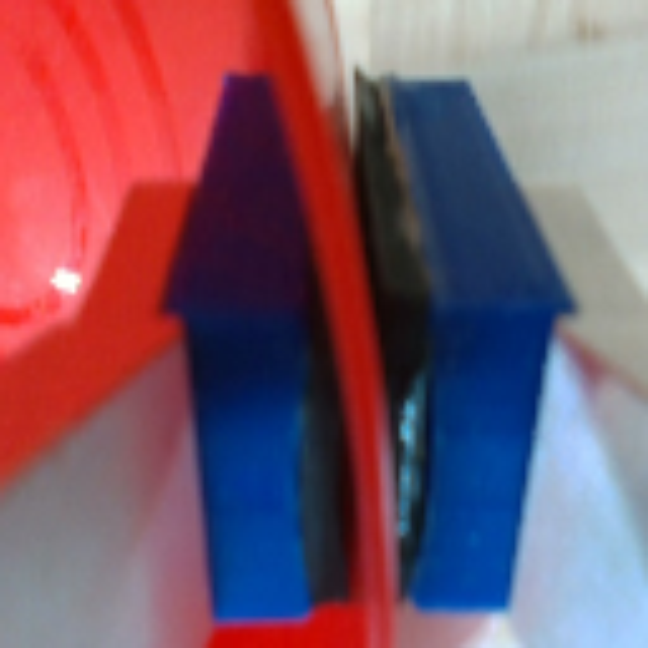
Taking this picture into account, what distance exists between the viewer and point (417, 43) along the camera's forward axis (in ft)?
0.62

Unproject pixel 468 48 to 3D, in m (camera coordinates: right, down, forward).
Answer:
(0.043, -0.062, 0.191)

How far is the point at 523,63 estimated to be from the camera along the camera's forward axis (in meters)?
0.19

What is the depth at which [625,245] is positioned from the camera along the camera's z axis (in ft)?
0.77

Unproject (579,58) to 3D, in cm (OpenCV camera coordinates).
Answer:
(7.8, -6.1, 19.4)

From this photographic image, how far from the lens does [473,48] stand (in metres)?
0.19

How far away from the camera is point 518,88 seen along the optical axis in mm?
198

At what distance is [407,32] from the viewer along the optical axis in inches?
7.35

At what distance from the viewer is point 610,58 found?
194 mm

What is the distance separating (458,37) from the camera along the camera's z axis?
0.19 metres

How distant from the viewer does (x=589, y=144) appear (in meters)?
0.21

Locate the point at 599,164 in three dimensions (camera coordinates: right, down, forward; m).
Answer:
(0.093, -0.040, 0.214)
